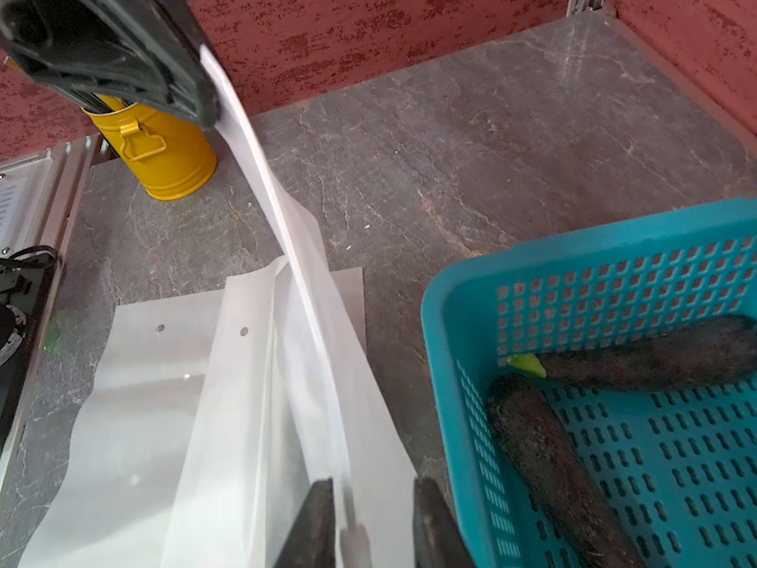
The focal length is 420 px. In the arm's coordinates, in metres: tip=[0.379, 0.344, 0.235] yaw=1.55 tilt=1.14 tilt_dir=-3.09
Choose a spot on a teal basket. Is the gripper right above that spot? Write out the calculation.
Teal basket: at (743, 476)
Going straight down, the gripper lands at: (376, 507)
Error right in the picture ≈ 0.199 m
Error up in the picture ≈ 0.050 m
Picture right, in the arm's axes = (cos(yaw), sin(yaw)) = (cos(1.55), sin(1.55)) = (0.021, 1.000)
Picture up, in the arm's axes = (-sin(yaw), cos(yaw)) = (-1.000, 0.021)
Move = error right × picture right + error up × picture up = 0.199 × (0.021, 1.000) + 0.050 × (-1.000, 0.021) = (-0.046, 0.200) m
New position = tip + move = (0.379, 0.344) + (-0.046, 0.200) = (0.333, 0.544) m
Distance to move = √((-0.046)² + 0.200²) = 0.205 m
Lined up (within 0.02 m)? 0.205 ≥ 0.02, so no
